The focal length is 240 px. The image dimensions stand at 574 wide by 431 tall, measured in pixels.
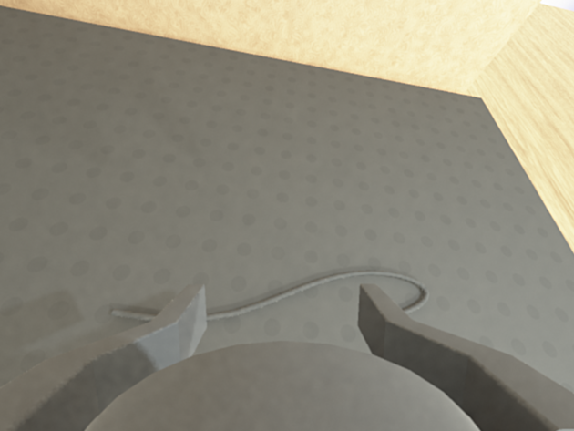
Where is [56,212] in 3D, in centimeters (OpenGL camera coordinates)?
(-23.0, 0.2, -24.0)

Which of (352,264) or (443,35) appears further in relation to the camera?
(443,35)

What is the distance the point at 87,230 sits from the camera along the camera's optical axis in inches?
9.29

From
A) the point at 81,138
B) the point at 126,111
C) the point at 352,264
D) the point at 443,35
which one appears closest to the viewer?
the point at 352,264

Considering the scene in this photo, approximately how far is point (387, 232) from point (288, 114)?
0.753ft

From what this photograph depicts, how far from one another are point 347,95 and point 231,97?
201 millimetres

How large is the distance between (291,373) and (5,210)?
0.344 meters

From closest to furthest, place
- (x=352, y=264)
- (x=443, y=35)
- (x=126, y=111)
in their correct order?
(x=352, y=264), (x=126, y=111), (x=443, y=35)

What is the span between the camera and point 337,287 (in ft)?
0.803

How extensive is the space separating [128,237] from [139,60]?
315 mm

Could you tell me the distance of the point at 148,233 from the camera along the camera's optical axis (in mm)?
243

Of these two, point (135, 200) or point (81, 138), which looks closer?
point (135, 200)

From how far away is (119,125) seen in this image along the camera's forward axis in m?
0.309

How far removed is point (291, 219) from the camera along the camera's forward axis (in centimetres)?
27.7

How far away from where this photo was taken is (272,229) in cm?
26.7

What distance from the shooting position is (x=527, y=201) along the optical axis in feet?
1.156

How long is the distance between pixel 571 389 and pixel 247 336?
1.031ft

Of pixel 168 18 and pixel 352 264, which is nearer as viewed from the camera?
pixel 352 264

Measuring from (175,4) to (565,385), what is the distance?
2.488ft

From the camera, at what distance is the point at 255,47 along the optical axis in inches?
19.54

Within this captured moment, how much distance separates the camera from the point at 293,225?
0.273 meters

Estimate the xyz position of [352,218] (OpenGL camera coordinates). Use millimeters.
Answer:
(80, -4, -291)

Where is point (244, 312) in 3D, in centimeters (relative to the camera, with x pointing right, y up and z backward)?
(-3.8, -8.9, -21.7)
